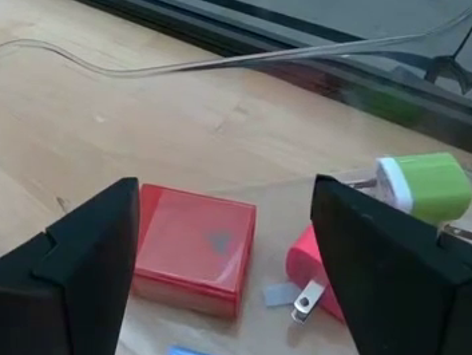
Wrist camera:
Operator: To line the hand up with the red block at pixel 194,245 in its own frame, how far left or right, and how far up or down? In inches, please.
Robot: left by 0.2; down by 2.3
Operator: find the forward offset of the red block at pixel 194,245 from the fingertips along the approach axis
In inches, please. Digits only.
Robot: 2.3
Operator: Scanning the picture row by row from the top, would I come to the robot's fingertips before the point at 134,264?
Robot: yes
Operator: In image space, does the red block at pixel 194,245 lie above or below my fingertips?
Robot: below
